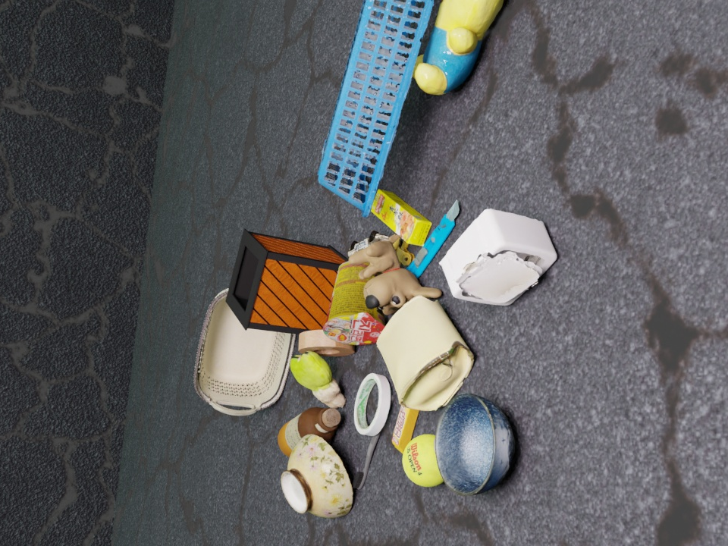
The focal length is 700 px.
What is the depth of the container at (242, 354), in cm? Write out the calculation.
Edge pixels: (227, 288), (200, 397)
Actual size ≈ 22.6 cm
Apparent size = √((227 - 200)² + (397 - 288)²) = 112 px
Distance from the camera = focal length · actual size / apparent size = 700 · 22.6 / 112 = 141.3 cm
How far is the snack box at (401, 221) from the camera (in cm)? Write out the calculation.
Edge pixels: (374, 198), (426, 238)
Actual size ≈ 10.3 cm
Apparent size = √((426 - 374)² + (238 - 198)²) = 66 px
Distance from the camera = focal length · actual size / apparent size = 700 · 10.3 / 66 = 109.2 cm
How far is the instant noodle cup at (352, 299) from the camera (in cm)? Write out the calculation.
Edge pixels: (353, 264), (353, 345)
Actual size ≈ 12.9 cm
Apparent size = 345 - 264 = 81 px
Distance from the camera = focal length · actual size / apparent size = 700 · 12.9 / 81 = 111.5 cm
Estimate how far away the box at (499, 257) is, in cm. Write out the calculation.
Edge pixels: (534, 218), (463, 299)
Actual size ≈ 12.3 cm
Apparent size = √((534 - 463)² + (299 - 218)²) = 108 px
Distance from the camera = focal length · actual size / apparent size = 700 · 12.3 / 108 = 79.7 cm
